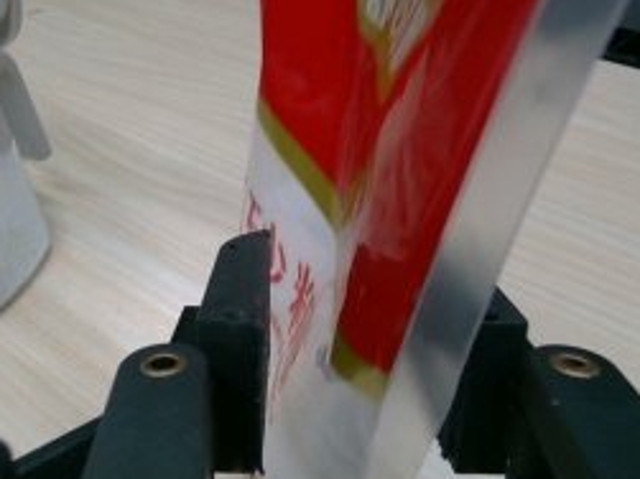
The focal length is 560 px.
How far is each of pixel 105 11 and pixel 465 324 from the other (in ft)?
1.789

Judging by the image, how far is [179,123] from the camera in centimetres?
37.1

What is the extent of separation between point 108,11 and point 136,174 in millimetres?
268

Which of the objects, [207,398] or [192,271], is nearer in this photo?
[207,398]

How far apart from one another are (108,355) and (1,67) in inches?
5.67

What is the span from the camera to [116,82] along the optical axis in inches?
16.12

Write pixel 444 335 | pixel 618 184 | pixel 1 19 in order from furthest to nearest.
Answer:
1. pixel 618 184
2. pixel 1 19
3. pixel 444 335

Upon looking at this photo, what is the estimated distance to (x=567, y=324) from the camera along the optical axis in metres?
0.259

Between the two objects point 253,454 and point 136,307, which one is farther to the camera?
point 136,307

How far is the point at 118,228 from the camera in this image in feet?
0.959

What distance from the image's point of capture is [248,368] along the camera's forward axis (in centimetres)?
7.4

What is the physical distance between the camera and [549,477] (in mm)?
71

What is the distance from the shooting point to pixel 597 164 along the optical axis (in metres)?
0.356

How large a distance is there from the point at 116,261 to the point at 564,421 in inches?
9.79

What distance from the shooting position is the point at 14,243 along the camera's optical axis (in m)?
0.244

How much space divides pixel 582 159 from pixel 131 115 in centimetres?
29.9

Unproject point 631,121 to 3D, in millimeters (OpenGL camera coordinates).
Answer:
(218, 83, -399)

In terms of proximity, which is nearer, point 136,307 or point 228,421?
point 228,421

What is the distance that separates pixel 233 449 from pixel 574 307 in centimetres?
23.1

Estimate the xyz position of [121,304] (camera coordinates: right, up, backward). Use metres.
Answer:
(-0.093, -0.031, -0.254)

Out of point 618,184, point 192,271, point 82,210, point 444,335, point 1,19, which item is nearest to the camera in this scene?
point 444,335

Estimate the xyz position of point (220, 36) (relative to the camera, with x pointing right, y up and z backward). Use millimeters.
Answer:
(-87, 176, -477)

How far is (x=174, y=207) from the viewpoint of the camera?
1.008 feet
